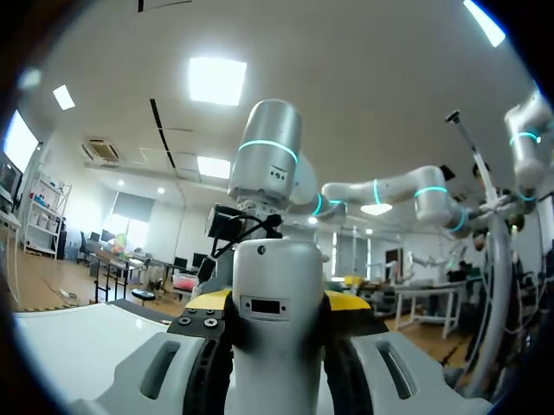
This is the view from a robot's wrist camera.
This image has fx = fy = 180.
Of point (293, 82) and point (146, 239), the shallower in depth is point (293, 82).
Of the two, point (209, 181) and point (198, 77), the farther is point (209, 181).
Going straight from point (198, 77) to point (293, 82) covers ninety-six centimetres.
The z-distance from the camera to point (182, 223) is four hundred forty-eight centimetres.
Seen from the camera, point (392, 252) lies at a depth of four hundred ninety-seven centimetres.
